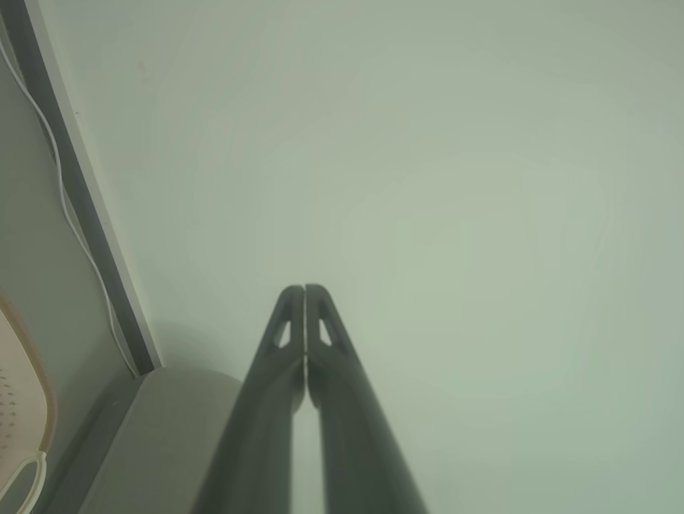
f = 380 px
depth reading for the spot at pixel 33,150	61.4 centimeters
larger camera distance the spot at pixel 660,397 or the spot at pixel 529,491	the spot at pixel 529,491
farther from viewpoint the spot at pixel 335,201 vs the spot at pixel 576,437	the spot at pixel 576,437
